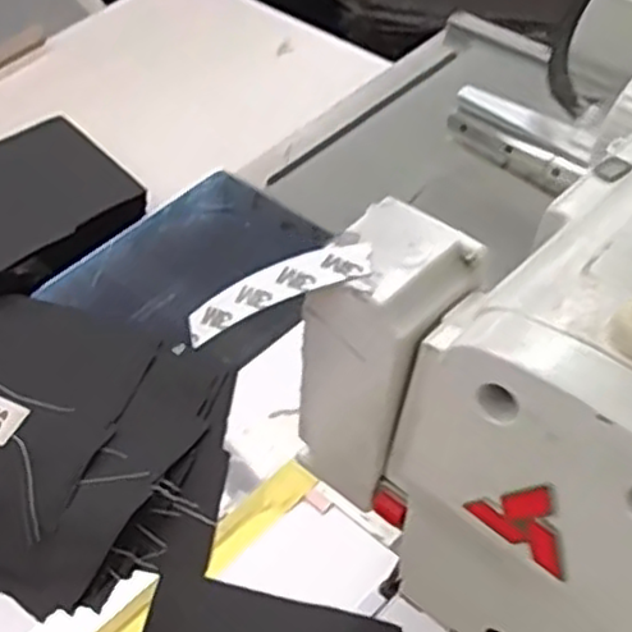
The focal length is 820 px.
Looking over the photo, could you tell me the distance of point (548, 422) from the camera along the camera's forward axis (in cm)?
25.0

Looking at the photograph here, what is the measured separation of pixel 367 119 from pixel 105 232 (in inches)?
10.95

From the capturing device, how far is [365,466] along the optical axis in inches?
13.49

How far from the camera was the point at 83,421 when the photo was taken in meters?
0.501

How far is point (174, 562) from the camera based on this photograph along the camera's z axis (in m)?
0.463

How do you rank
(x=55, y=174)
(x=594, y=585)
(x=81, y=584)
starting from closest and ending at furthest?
(x=594, y=585) → (x=81, y=584) → (x=55, y=174)

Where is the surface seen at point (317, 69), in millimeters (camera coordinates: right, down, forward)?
(-6, -242, 886)

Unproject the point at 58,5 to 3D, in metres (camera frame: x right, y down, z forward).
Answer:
(-0.350, -0.408, 1.117)

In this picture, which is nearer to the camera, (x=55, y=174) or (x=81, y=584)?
(x=81, y=584)

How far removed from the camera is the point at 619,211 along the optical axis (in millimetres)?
312

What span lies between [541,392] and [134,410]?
0.335 meters

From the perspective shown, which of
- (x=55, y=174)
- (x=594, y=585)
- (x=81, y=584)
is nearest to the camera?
(x=594, y=585)

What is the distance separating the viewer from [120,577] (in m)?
0.452

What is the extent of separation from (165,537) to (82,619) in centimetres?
6.9

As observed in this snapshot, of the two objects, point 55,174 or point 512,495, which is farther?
point 55,174

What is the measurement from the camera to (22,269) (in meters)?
0.609

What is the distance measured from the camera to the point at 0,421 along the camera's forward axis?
18.68 inches

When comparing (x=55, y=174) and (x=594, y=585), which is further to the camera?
(x=55, y=174)

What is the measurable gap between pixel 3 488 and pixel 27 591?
64 mm

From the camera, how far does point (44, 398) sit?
0.507m

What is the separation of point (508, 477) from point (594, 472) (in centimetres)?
2.9

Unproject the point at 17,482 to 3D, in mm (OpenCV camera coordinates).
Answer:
(-179, 100, 459)

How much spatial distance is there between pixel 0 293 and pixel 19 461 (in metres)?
0.181
